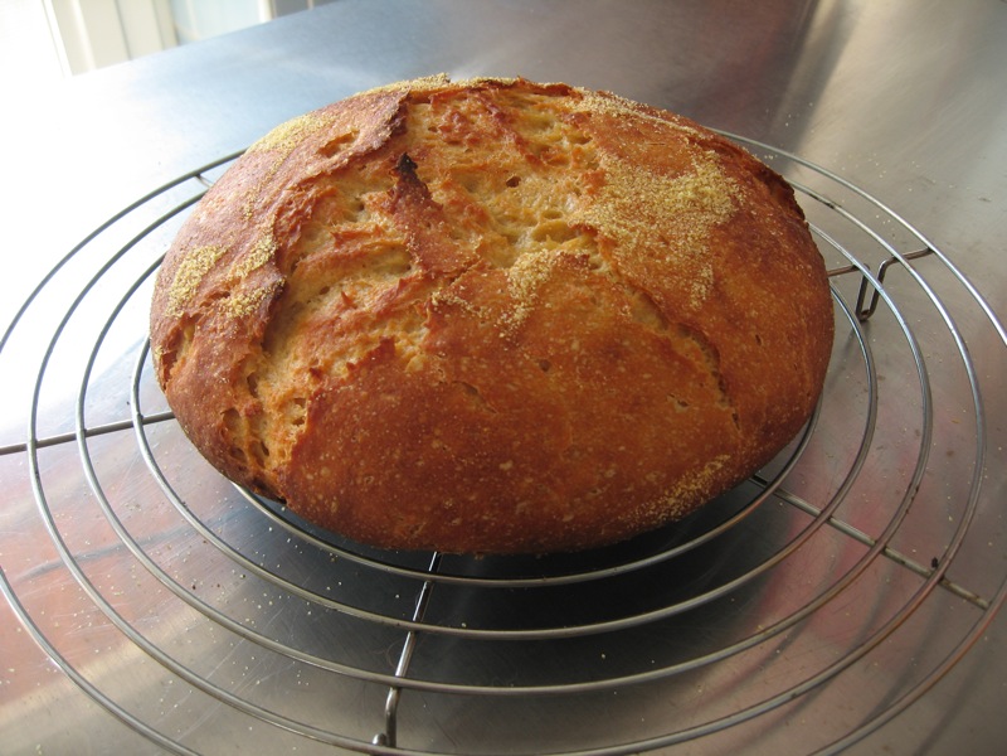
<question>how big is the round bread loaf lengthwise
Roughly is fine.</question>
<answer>Approx. 220 mm.</answer>
